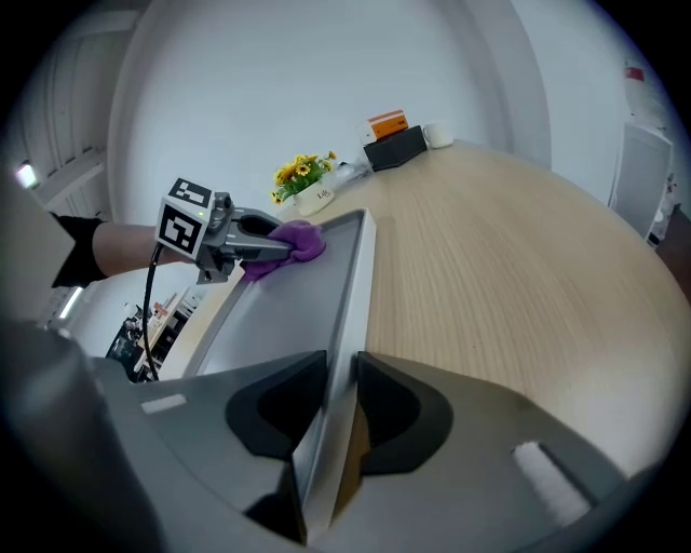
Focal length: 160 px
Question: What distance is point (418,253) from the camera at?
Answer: Depth: 6.7in.

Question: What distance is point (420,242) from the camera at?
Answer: Depth: 7.1in.

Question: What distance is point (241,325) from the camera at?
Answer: Depth: 7.5in.

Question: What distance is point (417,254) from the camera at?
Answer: Depth: 6.7in.

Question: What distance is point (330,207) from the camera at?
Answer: Depth: 17.3in.

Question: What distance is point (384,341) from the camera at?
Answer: Depth: 4.8in.

